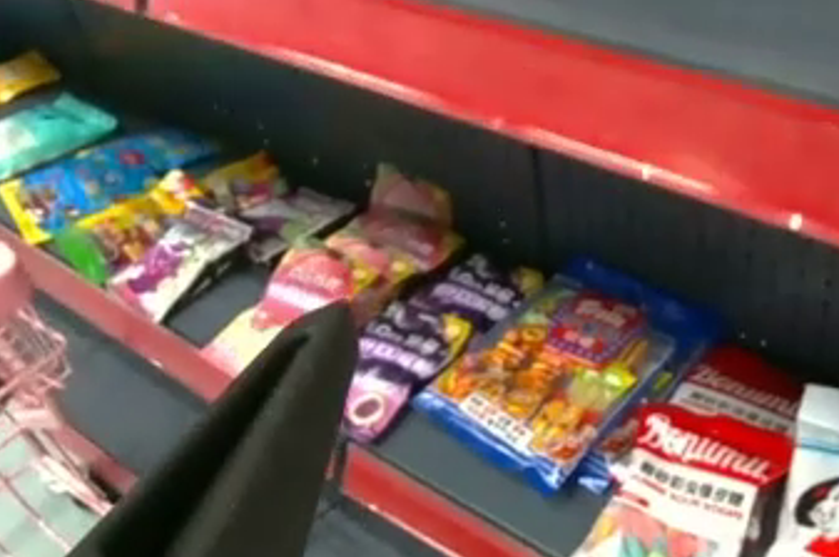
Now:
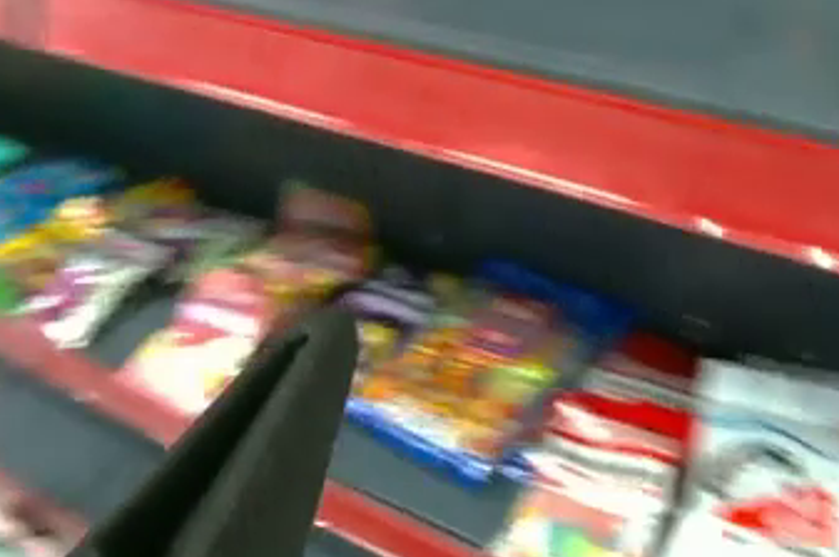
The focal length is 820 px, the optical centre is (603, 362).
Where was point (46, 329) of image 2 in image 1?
[135, 300]
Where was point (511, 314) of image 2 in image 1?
[595, 315]
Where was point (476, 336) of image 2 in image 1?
[558, 336]
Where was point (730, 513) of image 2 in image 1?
[820, 545]
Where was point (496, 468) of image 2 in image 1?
[576, 478]
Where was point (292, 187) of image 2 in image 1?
[381, 169]
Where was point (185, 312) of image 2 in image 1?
[265, 291]
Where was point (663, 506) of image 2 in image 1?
[748, 531]
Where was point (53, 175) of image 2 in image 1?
[152, 145]
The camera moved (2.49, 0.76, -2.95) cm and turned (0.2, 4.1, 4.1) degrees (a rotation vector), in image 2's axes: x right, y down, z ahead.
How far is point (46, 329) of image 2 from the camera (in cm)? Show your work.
Match in image 1: (135, 300)
Lens distortion: small
Without the rotation = (135, 300) rotated by (-0.2, -4.1, -4.1) degrees = (51, 337)
Parallax in y = 337 - 329 = 8 px, too small to triangulate
Depth by eye: about 83.8 cm
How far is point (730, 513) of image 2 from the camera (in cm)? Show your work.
Match in image 1: (820, 545)
Lens distortion: small
Without the rotation = (820, 545) rotated by (-0.2, -4.1, -4.1) degrees = (771, 531)
Parallax in x = 771 - 730 = 41 px
Pixels from centre = 771 - 603 = 168 px
Depth = (focal length * move right - pixels from centre * move ahead) / parallax = (820 * 2.49 - 168 * (-2.95)) / 41 = (2041.8 - (-495.6)) / 41 = 2537.4 / 41 = 61.9 cm
